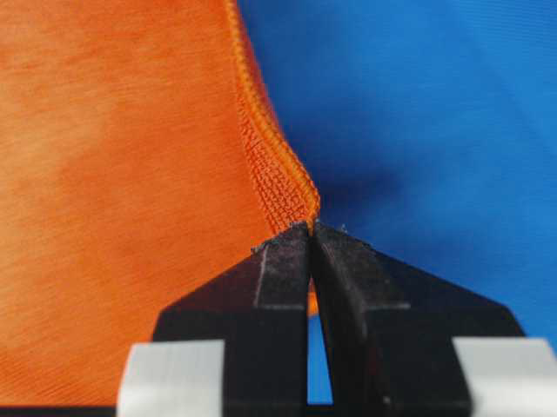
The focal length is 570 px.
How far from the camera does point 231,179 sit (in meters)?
0.195

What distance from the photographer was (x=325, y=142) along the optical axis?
21.0 centimetres

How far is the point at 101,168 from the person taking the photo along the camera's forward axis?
19.3cm

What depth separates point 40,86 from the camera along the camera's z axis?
19.7 centimetres

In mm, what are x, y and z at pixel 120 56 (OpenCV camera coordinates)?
(-55, -57, 201)

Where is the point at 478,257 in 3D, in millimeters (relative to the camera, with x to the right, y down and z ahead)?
(72, 14, 199)

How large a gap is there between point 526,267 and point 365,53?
3.83 inches

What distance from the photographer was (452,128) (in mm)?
207

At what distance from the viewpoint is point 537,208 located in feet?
0.655

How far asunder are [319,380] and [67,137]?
12.1 centimetres

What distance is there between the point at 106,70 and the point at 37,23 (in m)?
0.030

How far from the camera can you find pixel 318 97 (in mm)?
213

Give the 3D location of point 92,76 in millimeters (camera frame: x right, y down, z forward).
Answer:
(-64, -49, 199)

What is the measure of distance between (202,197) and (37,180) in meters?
0.056

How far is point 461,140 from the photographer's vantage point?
8.11 inches

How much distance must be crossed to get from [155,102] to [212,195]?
1.54 inches

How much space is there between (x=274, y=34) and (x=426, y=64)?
5.9 cm

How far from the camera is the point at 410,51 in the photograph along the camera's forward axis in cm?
21.2
